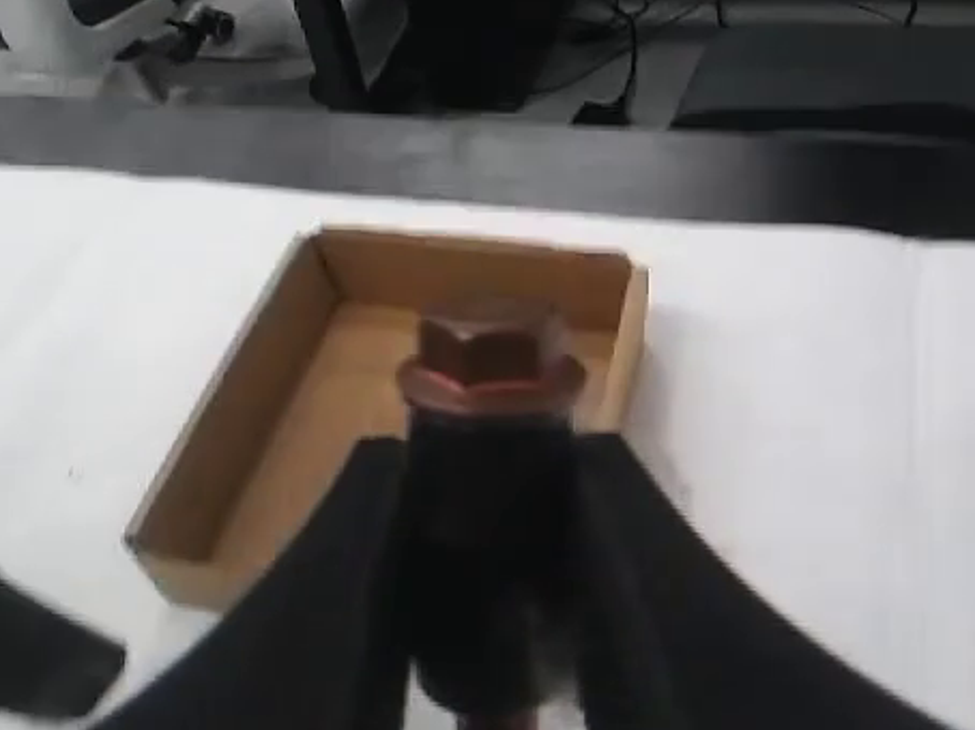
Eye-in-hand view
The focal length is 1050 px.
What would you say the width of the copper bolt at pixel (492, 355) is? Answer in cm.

1.6 centimetres

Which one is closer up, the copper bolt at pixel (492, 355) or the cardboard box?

the copper bolt

